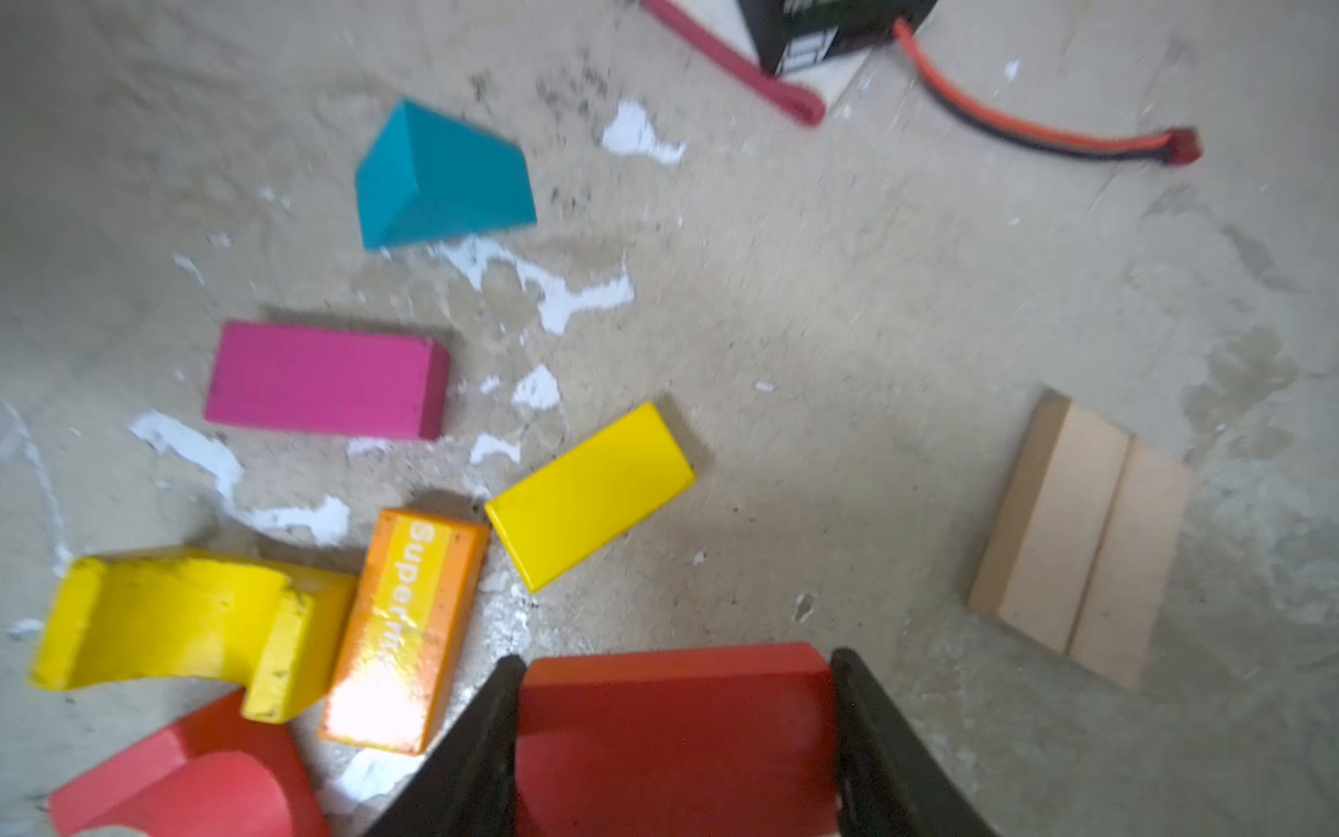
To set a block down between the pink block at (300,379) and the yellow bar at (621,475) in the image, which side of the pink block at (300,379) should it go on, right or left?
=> Right
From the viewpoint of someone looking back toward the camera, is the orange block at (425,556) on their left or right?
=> Right
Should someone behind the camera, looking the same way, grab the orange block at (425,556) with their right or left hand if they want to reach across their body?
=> Right
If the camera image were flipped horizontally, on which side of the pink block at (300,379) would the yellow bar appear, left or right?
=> Left
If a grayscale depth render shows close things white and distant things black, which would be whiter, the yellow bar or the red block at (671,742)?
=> The red block
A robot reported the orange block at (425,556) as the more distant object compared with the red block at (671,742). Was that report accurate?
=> Yes
